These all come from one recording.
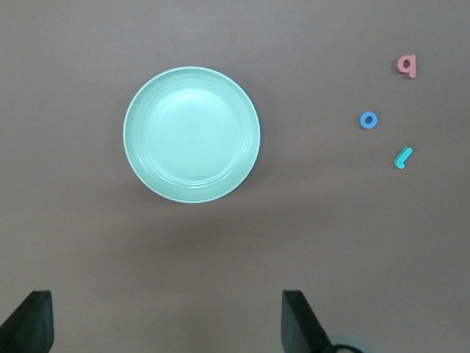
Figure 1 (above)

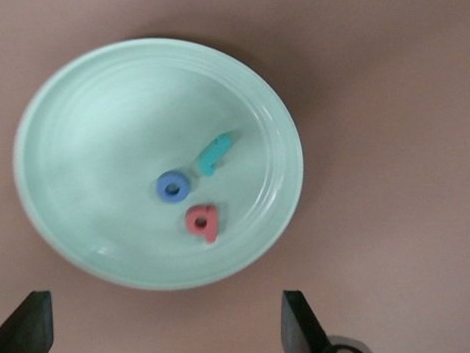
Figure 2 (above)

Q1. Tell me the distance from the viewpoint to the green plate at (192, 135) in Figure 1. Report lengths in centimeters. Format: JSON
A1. {"answer_cm": 58.0}

